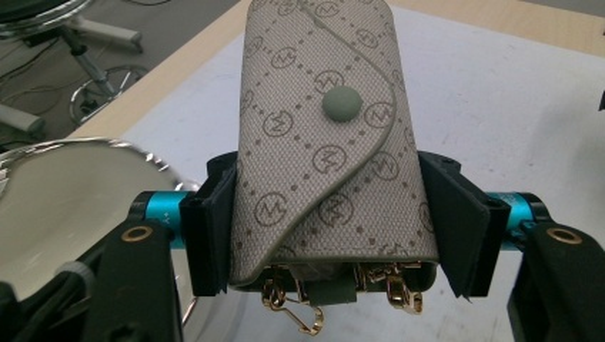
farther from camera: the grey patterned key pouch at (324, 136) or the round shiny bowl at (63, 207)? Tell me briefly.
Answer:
The round shiny bowl is further away.
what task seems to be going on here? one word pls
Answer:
Grasping
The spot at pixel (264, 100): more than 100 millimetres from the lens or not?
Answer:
No
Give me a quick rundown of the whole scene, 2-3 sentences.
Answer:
A black gripper with blue parts is holding a grey patterned key pouch with gold-coloured clips sticking out of its lower edge. Below it is a white surface on a wooden-edged table, with a round shiny bowl-like object at the left. The floor and some metal furniture legs show in the background.
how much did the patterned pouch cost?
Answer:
Can't tell its price from the photo.
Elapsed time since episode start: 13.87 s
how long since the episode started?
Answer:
It's been 13.87 s since the episode started.
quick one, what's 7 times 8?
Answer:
7 times 8 is 56.
